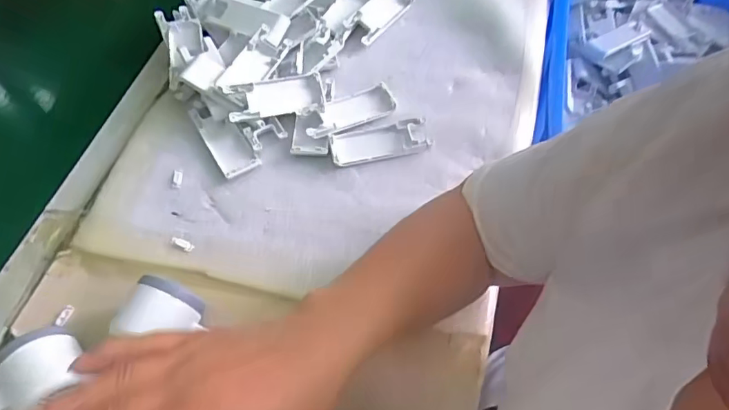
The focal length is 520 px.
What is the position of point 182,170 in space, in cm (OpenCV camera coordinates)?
(-18.6, -3.6, 53.2)

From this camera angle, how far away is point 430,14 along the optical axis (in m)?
0.653

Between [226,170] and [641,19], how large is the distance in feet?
2.212

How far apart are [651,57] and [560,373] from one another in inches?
25.81

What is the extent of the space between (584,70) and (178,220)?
647 millimetres

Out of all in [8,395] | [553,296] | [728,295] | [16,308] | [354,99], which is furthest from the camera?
[354,99]

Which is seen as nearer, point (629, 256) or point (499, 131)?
point (629, 256)

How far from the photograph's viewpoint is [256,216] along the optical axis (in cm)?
50.3

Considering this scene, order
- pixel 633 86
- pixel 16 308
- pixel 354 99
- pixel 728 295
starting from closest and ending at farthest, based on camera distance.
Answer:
pixel 728 295
pixel 16 308
pixel 354 99
pixel 633 86

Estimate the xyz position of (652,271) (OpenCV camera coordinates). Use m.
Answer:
(0.134, 0.031, 0.242)

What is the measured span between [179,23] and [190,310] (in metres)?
0.368

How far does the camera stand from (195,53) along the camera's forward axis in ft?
1.913

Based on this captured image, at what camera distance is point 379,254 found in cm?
35.5

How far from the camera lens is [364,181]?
0.524 m

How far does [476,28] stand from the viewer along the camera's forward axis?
0.627 meters

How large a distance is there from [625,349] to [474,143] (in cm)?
32.1

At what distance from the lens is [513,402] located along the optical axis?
0.305 metres

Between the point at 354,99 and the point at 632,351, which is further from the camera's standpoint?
the point at 354,99

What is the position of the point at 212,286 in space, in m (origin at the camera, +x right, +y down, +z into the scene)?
(-0.136, 0.073, 0.468)

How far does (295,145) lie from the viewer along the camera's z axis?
0.532 metres

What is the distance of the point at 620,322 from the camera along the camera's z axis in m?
0.248

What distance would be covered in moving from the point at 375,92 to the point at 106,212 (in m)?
0.303
